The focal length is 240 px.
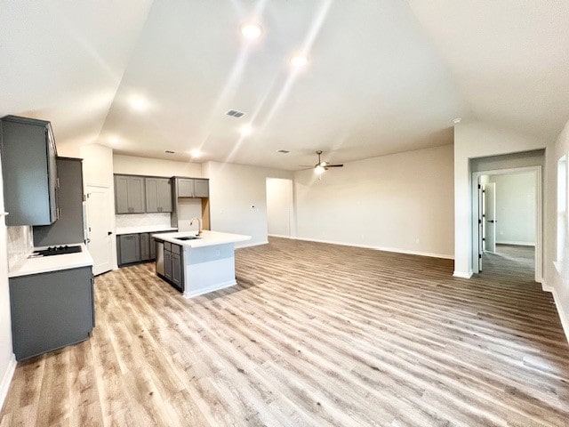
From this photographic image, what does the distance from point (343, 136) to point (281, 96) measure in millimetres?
2304

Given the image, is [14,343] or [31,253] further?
[31,253]

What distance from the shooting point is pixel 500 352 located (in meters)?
2.31

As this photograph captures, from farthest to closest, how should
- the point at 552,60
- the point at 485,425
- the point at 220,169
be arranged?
the point at 220,169
the point at 552,60
the point at 485,425

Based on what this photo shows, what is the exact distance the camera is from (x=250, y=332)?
2762 millimetres

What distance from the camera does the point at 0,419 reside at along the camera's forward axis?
168cm

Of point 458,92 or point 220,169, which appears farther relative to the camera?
point 220,169

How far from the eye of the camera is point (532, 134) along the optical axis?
3791mm

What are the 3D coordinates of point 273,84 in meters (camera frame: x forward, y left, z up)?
(2.94, 0.13, 1.55)

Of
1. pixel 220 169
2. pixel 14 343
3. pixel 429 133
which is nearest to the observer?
pixel 14 343

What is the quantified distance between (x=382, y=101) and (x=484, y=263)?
15.9 ft

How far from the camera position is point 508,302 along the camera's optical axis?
3.46m

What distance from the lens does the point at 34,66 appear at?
1.76 meters

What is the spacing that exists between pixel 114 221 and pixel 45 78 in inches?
167

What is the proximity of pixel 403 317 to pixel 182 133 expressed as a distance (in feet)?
15.7

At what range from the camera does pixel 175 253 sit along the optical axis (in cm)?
419

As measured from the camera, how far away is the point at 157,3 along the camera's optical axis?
1719mm

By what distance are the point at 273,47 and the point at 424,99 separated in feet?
7.75

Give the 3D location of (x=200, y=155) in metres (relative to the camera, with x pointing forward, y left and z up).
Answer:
(6.64, 2.29, 1.58)

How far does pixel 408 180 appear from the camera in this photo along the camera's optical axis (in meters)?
6.80

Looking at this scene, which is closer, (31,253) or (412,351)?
(412,351)

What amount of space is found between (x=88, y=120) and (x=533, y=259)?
31.6 feet

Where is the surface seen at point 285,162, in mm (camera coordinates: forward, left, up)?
(8070, -44, 1690)
